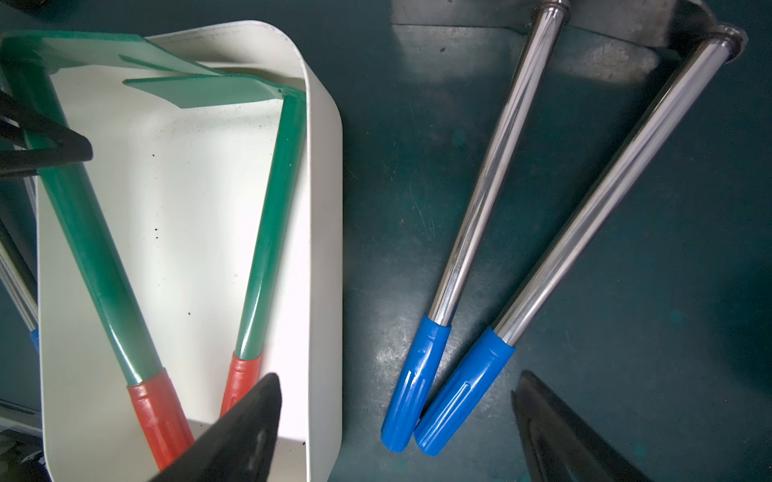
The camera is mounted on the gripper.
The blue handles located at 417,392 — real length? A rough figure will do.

Approximately 12 centimeters.

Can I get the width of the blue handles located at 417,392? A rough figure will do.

Approximately 3 centimeters.

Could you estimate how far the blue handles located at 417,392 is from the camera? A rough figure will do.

Approximately 23 centimeters.

